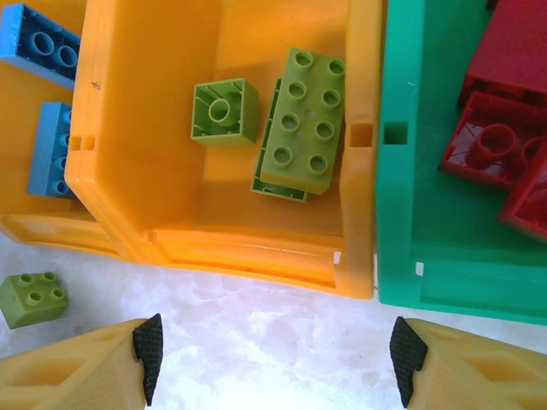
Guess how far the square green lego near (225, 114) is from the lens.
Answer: I'd estimate 19.1 centimetres.
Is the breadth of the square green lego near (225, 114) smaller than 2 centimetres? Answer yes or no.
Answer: no
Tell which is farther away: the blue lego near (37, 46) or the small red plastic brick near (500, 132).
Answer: My answer is the blue lego.
